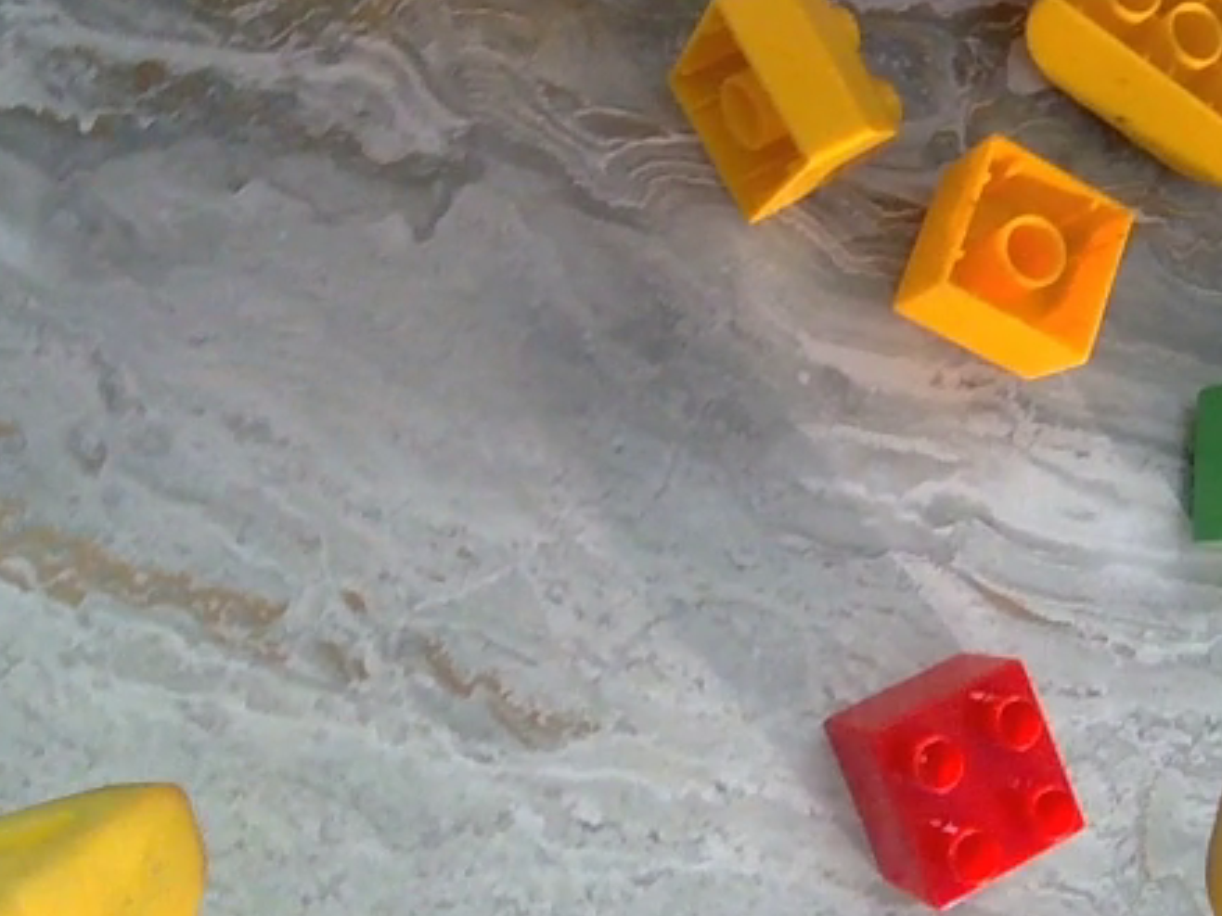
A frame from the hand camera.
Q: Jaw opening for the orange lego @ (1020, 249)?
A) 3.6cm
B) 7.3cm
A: A) 3.6cm
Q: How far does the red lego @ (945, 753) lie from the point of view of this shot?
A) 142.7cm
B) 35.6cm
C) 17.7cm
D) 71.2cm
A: C) 17.7cm
